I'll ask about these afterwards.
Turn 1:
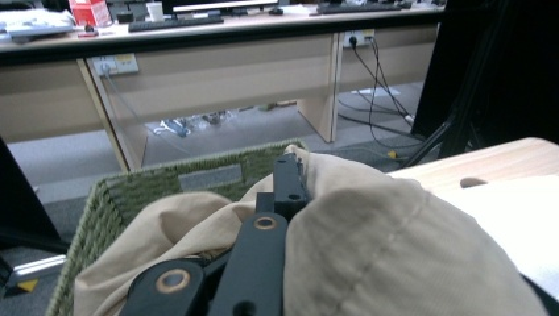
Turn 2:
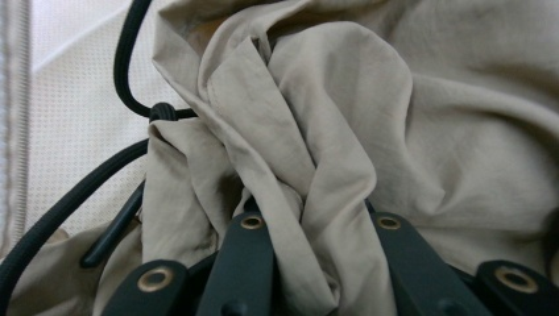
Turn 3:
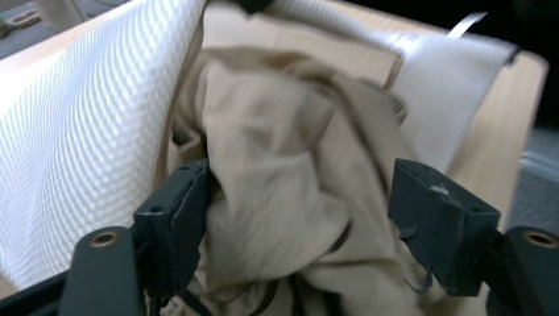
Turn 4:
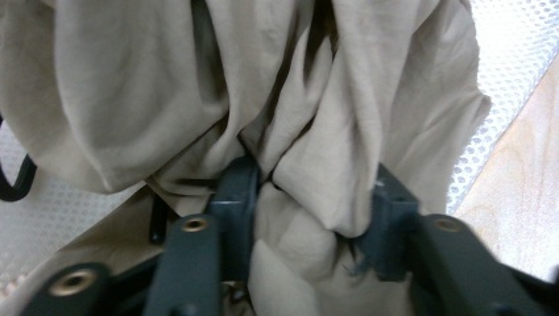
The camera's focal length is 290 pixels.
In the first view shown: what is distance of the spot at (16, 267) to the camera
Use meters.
1.01

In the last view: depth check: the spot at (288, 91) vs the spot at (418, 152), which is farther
spot at (418, 152)

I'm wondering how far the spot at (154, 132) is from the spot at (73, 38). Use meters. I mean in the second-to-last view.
0.41

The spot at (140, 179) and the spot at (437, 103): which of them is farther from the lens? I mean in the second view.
spot at (140, 179)

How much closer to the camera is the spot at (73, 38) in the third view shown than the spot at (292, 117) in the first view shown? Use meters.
1.63

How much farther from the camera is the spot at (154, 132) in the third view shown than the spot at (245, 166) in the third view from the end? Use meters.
0.03

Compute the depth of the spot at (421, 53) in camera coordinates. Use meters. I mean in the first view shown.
1.60

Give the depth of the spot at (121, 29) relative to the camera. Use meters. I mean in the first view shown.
1.32

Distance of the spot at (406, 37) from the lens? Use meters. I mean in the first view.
1.52

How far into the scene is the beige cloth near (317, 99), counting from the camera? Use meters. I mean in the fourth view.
0.08

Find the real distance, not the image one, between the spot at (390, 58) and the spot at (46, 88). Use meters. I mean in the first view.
1.65

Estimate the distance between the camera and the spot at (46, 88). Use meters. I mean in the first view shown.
1.20

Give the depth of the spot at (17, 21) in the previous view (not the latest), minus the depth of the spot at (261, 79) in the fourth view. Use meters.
1.51

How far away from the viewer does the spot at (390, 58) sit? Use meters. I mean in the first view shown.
1.56

